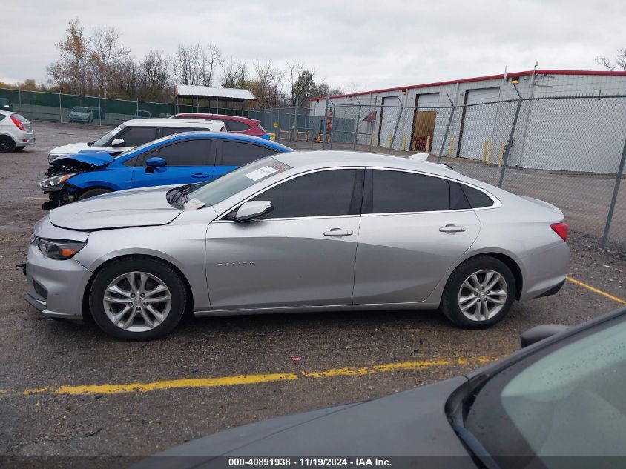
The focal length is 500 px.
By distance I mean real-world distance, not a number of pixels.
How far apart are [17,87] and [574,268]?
65.4 m

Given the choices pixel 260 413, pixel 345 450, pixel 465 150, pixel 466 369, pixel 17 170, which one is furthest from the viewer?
pixel 465 150

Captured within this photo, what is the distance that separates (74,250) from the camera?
3923 millimetres

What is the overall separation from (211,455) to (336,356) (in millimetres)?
2417

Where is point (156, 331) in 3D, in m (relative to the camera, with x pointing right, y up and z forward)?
(-1.27, -0.79, 4.08)

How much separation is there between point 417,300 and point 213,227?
1911 millimetres

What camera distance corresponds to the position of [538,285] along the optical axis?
466 cm

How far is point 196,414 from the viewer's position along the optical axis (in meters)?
3.22

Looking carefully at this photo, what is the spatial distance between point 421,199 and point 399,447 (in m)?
3.17

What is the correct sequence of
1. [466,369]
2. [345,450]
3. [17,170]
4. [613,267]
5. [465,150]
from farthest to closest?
[465,150]
[17,170]
[613,267]
[466,369]
[345,450]

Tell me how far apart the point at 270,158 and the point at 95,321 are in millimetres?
2263

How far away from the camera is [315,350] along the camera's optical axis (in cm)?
416

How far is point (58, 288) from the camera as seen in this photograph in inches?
153

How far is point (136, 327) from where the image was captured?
4075 millimetres

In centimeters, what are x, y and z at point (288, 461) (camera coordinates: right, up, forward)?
(-8, -72, 160)

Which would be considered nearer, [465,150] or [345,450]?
[345,450]

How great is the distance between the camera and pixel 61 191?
7233 millimetres

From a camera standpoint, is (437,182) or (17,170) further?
(17,170)

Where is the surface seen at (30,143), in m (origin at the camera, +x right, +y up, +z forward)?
(-10.66, 3.45, 19.04)

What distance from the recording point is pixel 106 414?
3171 mm

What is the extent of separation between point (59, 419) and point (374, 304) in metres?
2.55

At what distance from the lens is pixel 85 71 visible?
194 feet
